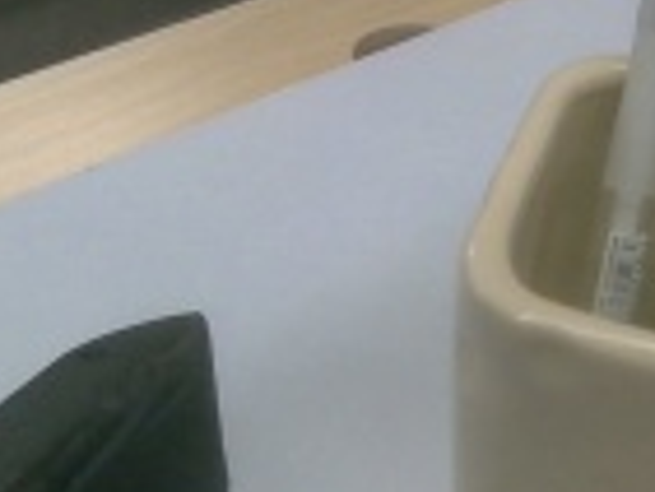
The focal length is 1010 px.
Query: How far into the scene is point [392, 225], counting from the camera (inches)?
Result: 12.9 inches
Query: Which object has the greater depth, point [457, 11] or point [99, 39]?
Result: Point [99, 39]
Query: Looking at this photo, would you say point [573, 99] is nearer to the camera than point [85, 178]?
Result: Yes
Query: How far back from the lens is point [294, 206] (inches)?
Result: 13.3 inches
